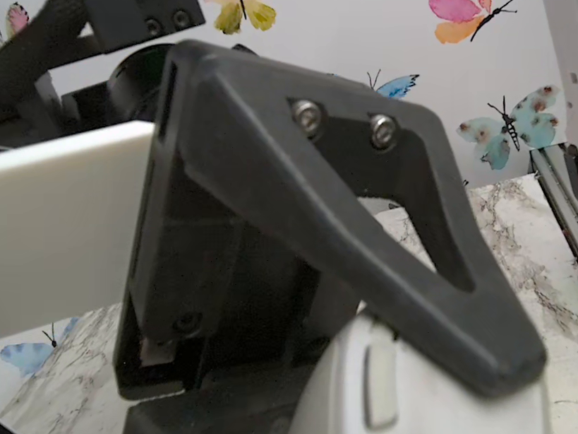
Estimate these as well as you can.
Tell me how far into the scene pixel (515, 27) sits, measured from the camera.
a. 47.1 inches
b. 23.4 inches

b

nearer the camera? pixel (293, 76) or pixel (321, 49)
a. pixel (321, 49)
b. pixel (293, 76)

b

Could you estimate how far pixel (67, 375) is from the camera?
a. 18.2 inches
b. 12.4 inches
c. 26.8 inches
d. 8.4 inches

c

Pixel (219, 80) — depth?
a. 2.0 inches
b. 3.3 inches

b

